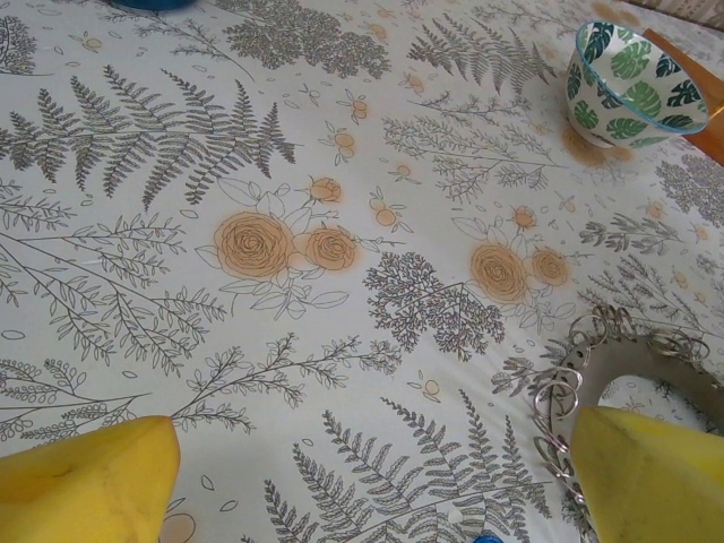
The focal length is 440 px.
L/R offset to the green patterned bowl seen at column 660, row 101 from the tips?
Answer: Laterally, the green patterned bowl lies away from the gripper tips by 25 cm right.
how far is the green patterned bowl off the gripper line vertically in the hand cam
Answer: To line the gripper up with the green patterned bowl in its own frame, it must move 4 cm up.
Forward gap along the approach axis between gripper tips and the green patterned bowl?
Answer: Measured along the approach axis, the fingertips are short of the green patterned bowl by 34 cm.
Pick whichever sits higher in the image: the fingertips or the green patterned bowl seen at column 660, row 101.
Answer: The green patterned bowl seen at column 660, row 101 is higher in the image.
